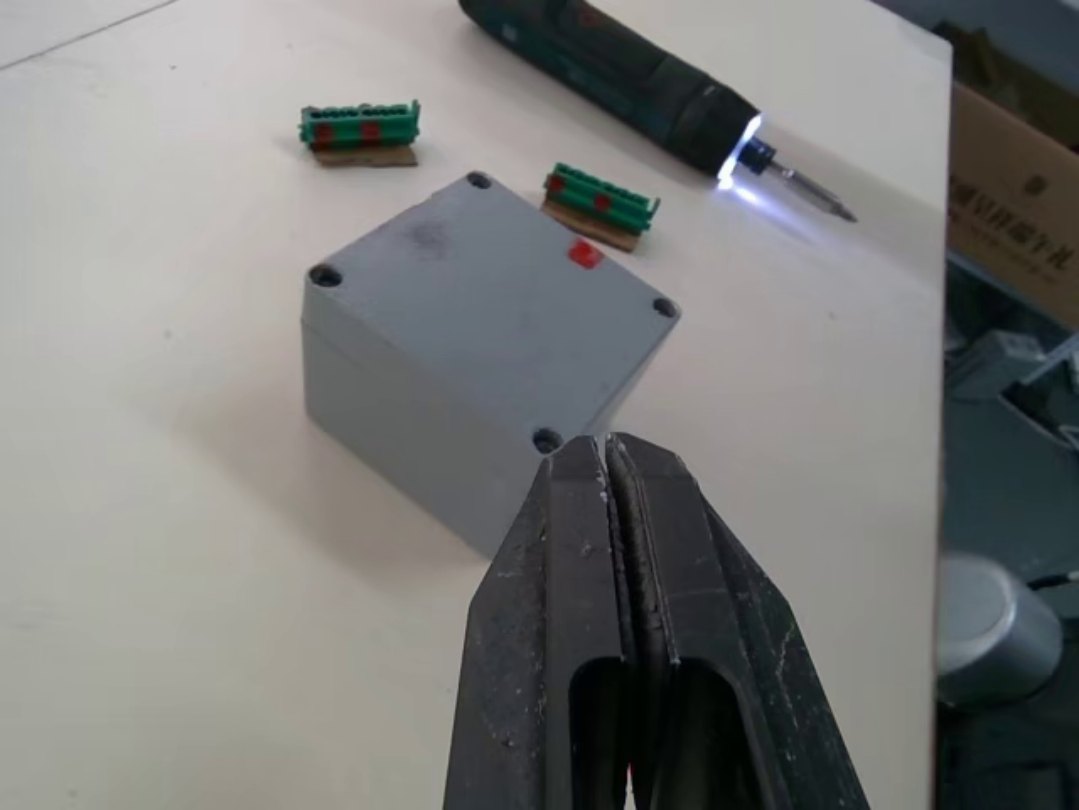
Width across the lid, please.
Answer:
Best guess: 7.7 cm.
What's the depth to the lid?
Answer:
Estimated at 17.7 cm.
